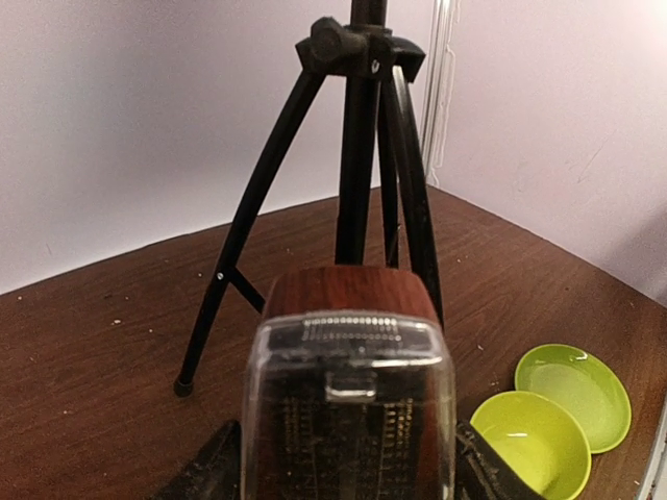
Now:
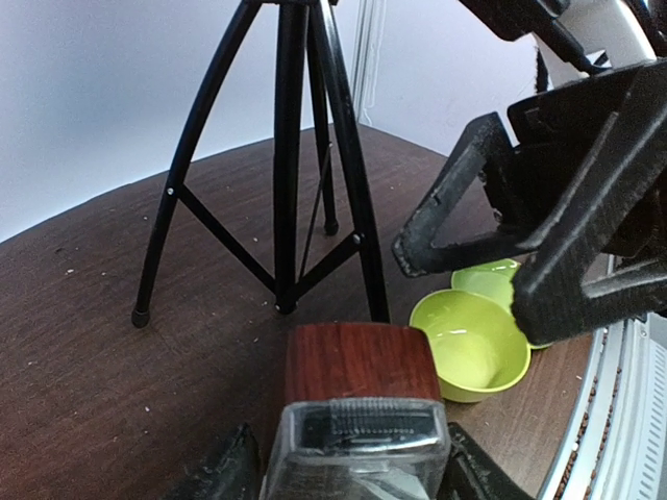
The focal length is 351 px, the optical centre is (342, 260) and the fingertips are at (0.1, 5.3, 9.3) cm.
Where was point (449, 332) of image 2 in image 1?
[510, 435]
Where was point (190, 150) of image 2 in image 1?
[248, 222]
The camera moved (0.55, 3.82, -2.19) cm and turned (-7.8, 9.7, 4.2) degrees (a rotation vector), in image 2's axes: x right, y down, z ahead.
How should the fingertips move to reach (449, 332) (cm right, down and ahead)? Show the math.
Same point in image 1: (510, 435)
Lens distortion: too large to triangulate
Estimated depth ≈ 33.1 cm
Right of the camera ≈ 10.6 cm
Down from the camera ≈ 7.1 cm
Offset = (right, down, depth) - fingertips = (10.6, 7.1, 33.1) - (0.1, 5.3, 9.3) = (10.5, 1.8, 23.8) cm
If I closed now, would that point be between the fingertips? no
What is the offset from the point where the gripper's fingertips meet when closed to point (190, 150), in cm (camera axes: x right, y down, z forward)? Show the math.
Same point in image 1: (248, 222)
Lens distortion: too large to triangulate
Estimated depth ≈ 22.1 cm
Right of the camera ≈ -10.6 cm
Down from the camera ≈ -7.7 cm
Offset = (right, down, depth) - fingertips = (-10.6, -7.7, 22.1) - (0.1, 5.3, 9.3) = (-10.7, -13.0, 12.8) cm
If I closed now, would that point be between the fingertips? no
